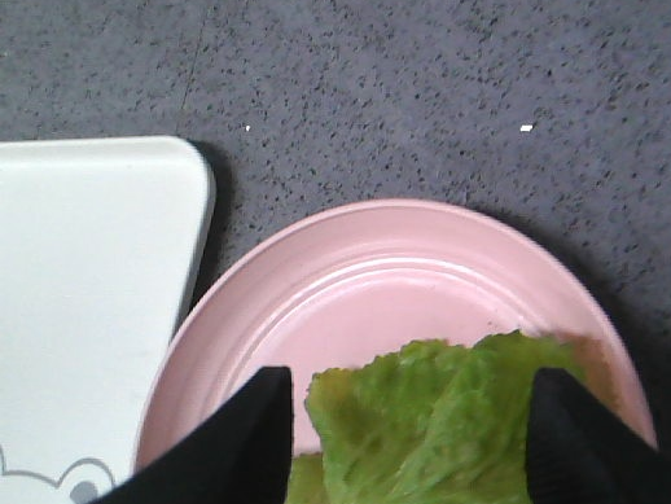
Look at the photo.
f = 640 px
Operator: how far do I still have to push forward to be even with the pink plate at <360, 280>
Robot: 0.146 metres
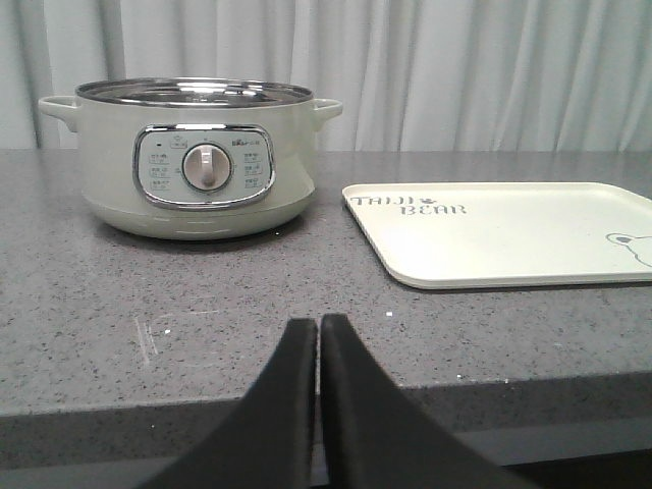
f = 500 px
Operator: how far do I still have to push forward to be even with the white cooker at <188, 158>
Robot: 0.315 metres
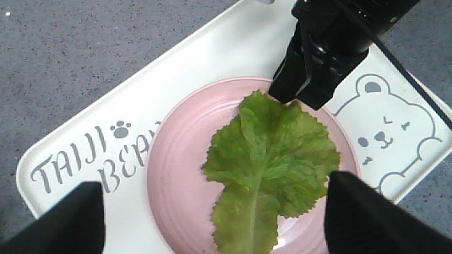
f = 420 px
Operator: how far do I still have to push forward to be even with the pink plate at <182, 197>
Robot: 0.244 metres
